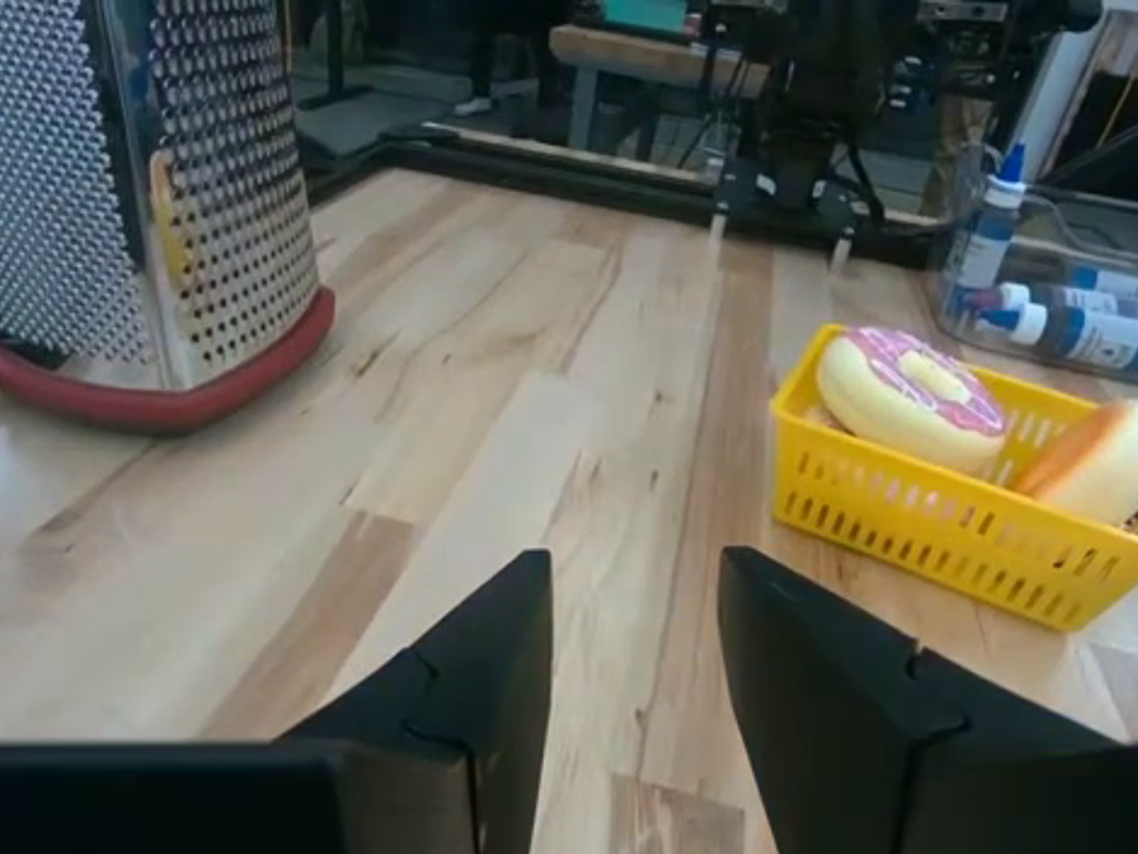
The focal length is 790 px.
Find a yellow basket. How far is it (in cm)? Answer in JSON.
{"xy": [1034, 559], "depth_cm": 28.9}
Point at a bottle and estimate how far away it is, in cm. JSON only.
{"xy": [1110, 340], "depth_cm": 52.1}
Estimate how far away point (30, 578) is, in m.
0.268
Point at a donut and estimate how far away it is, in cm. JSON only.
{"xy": [911, 401], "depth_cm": 31.6}
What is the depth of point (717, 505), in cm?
35.5
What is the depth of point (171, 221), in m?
0.303
